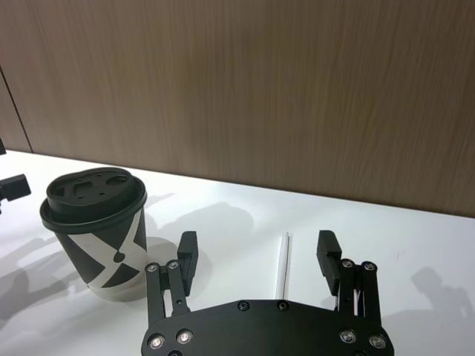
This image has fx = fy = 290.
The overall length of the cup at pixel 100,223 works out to 120 millimeters.
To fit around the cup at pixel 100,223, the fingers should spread 79 millimeters.
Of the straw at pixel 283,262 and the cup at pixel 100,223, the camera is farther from the straw.
